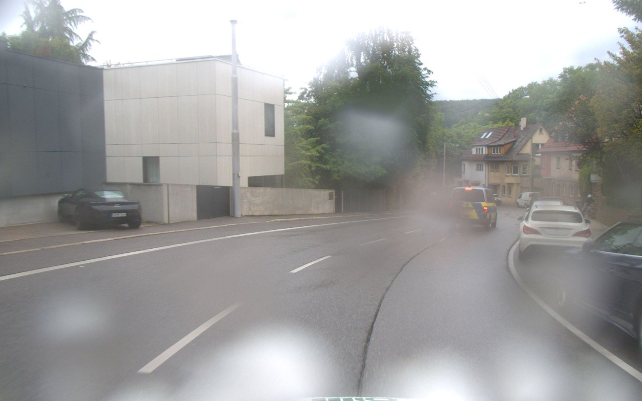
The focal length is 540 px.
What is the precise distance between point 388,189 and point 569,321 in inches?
1585

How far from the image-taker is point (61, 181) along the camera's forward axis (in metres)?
20.0

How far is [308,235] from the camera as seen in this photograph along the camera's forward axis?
19.0 meters

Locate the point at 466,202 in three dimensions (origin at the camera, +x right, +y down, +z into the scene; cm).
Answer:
(641, 21, 2465)

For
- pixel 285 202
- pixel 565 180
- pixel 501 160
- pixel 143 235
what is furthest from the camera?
pixel 501 160

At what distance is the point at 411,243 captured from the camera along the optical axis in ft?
58.6

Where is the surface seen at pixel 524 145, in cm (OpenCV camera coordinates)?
(2739, -678, 7455)

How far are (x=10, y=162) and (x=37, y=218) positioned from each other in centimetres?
231

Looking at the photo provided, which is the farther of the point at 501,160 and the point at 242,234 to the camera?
the point at 501,160

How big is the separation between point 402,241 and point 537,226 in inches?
213

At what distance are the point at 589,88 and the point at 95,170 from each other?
66.4 feet

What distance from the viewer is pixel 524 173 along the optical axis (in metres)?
74.5

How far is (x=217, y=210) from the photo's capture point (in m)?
23.4

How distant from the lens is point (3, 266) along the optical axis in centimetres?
1003

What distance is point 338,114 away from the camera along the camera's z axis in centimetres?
3775

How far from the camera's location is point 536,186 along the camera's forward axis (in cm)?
7084

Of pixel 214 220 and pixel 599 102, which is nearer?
pixel 599 102

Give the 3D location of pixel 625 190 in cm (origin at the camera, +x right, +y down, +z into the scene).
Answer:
(1312, -28, 2364)

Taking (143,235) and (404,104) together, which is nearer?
(143,235)

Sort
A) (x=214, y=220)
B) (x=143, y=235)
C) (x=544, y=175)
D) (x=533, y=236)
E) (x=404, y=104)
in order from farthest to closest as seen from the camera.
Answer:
(x=544, y=175)
(x=404, y=104)
(x=214, y=220)
(x=143, y=235)
(x=533, y=236)

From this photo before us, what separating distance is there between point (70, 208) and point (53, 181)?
3.72 feet

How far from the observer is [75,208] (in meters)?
20.0

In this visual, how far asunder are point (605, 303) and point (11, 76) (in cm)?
1867
